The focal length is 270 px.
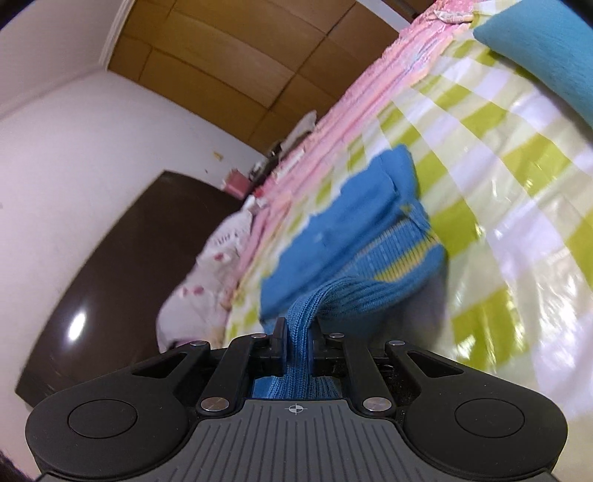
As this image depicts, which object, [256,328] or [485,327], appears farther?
[256,328]

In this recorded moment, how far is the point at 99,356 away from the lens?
82.1 centimetres

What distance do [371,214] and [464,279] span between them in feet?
0.51

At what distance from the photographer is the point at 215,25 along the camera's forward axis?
5.503ft

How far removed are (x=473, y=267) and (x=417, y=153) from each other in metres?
0.22

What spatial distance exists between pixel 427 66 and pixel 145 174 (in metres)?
1.74

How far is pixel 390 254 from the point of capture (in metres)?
0.29

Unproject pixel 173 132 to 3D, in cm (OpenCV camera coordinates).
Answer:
(-104.2, -102.7, 200.2)

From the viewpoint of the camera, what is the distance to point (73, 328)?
815mm

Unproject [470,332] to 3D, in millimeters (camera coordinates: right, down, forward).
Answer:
(128, 57, 169)

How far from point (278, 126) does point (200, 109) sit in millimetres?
795

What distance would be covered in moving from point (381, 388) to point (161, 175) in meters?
1.84

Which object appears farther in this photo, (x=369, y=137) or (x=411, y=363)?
(x=369, y=137)

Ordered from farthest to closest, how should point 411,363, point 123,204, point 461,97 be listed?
point 123,204
point 461,97
point 411,363

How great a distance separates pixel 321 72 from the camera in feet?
6.36

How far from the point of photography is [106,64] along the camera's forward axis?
1840mm

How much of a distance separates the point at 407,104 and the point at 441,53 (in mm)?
194

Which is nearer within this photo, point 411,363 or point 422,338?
point 411,363

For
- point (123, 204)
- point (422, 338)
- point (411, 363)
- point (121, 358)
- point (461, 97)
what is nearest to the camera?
point (411, 363)

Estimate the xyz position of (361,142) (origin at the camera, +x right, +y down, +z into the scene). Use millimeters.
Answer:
(143, -249, 566)

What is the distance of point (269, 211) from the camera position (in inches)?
44.46

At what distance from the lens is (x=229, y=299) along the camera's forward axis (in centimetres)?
82.1

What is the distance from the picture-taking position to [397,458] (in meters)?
0.04
